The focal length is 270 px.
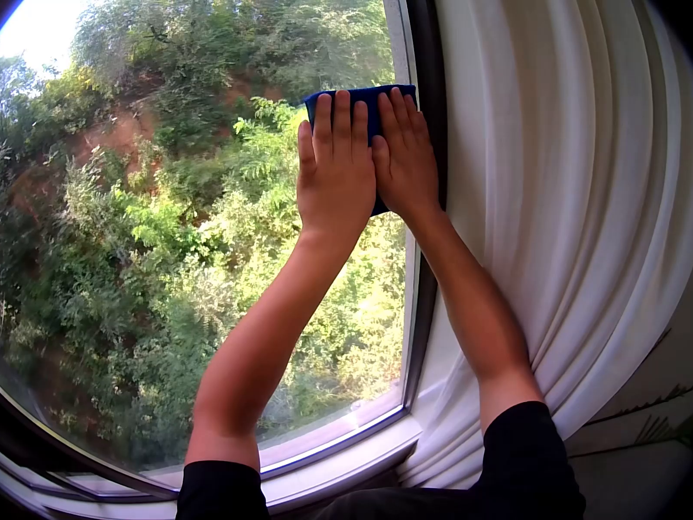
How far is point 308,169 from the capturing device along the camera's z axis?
0.271 meters

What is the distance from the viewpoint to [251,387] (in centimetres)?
24.4

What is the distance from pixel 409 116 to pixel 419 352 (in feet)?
1.807

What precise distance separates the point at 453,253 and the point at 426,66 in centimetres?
25.5

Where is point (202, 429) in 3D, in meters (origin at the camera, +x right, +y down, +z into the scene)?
(-0.161, 0.191, 0.224)

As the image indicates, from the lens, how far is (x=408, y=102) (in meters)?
0.293

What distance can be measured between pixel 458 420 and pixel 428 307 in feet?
1.032

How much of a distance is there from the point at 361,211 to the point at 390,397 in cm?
95.5

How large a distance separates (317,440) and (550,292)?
1.000 metres

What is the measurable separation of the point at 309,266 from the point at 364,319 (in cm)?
490.9

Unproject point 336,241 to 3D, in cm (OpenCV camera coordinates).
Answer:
(-1.0, -2.0, 28.7)

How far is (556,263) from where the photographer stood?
211 millimetres

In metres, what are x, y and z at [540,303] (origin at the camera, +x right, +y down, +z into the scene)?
(0.234, 0.051, 0.256)

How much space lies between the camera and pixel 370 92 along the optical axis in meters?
0.270

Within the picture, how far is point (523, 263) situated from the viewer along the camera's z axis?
26.9 centimetres

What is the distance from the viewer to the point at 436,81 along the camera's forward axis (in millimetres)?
281

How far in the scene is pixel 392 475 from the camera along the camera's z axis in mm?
1143

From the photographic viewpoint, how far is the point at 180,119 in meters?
6.848
